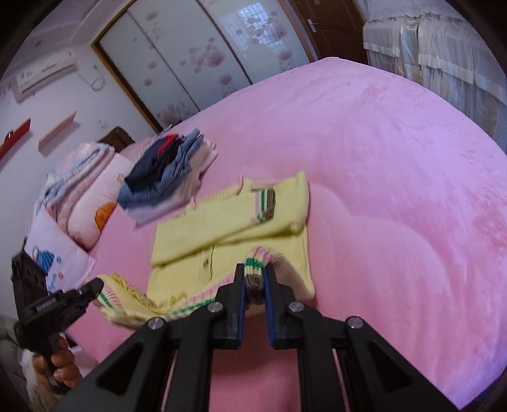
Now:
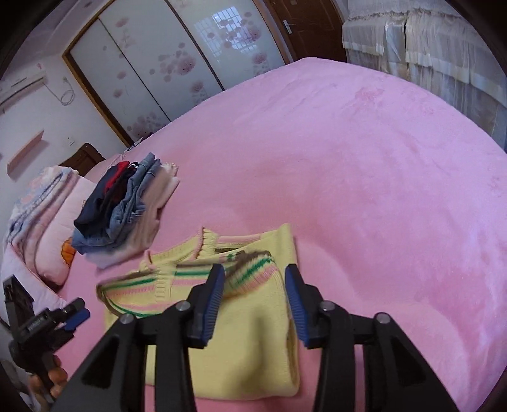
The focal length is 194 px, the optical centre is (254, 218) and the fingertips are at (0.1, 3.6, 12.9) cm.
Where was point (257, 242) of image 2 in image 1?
[281, 185]
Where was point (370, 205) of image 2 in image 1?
[360, 161]
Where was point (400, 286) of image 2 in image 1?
[379, 208]
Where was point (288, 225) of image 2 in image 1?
[303, 172]
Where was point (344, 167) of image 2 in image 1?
[345, 140]
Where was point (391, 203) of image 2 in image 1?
[374, 160]
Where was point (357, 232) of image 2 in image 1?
[350, 177]
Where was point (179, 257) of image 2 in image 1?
[222, 198]
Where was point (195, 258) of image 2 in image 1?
[237, 195]
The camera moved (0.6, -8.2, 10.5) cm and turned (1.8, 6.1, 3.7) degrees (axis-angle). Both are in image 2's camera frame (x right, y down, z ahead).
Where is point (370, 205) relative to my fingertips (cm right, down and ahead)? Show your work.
Match in image 1: (360, 161)
Lens distortion: too large to triangulate
Estimated depth ≈ 19.7 cm
Right of the camera ≈ 13.6 cm
Down from the camera ≈ -1.5 cm
Offset = (right, down, depth) − fingertips = (13.6, -1.5, 19.7) − (0.1, 3.6, 12.9) = (13.5, -5.1, 6.8) cm
Between the fingers? no
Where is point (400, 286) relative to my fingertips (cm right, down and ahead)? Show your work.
Match in image 1: (379, 208)
Lens distortion: too large to triangulate
Estimated depth ≈ 13.5 cm
Right of the camera ≈ 13.6 cm
Down from the camera ≈ 6.4 cm
Offset = (right, down, depth) − fingertips = (13.6, 6.4, 13.5) − (0.1, 3.6, 12.9) = (13.5, 2.8, 0.6) cm
Between the fingers? no
